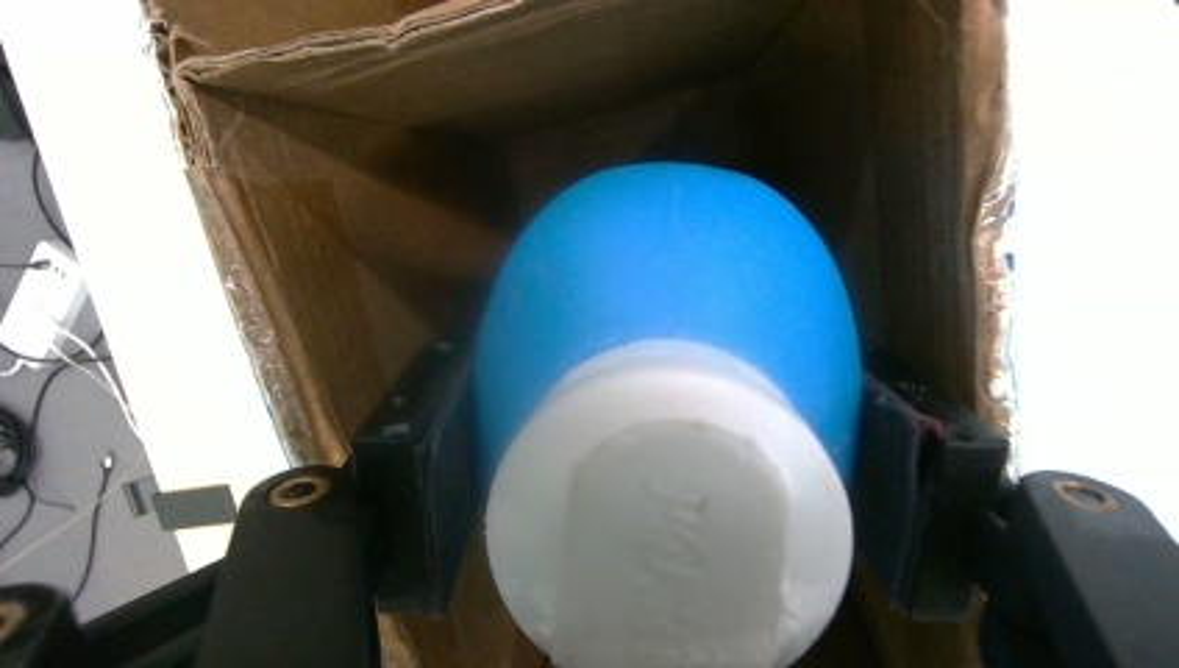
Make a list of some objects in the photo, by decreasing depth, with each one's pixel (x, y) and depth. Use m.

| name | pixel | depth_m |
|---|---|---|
| white power strip | [48, 299] | 1.014 |
| cardboard box | [362, 173] | 0.120 |

